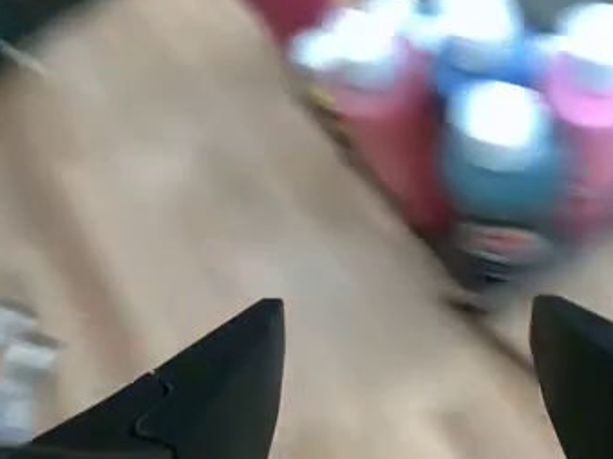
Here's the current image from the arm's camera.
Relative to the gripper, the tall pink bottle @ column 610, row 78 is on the right.
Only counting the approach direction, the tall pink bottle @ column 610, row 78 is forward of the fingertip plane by 134 millimeters.
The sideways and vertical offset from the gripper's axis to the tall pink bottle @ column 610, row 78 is 84 millimeters right and 28 millimeters up.
